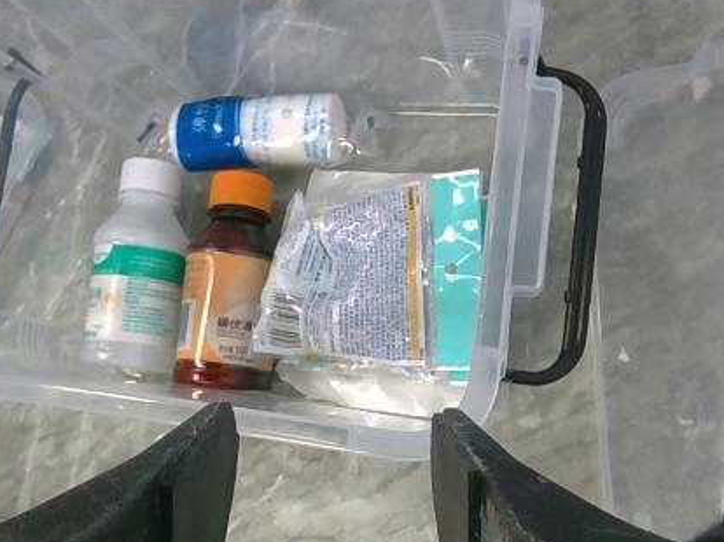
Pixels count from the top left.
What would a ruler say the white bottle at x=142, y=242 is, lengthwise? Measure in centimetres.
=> Approximately 10.0cm.
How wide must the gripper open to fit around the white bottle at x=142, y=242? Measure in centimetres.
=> Approximately 4.0cm.
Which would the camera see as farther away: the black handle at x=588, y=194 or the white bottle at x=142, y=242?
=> The white bottle.
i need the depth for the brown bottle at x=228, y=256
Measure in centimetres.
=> Approximately 29.9cm.
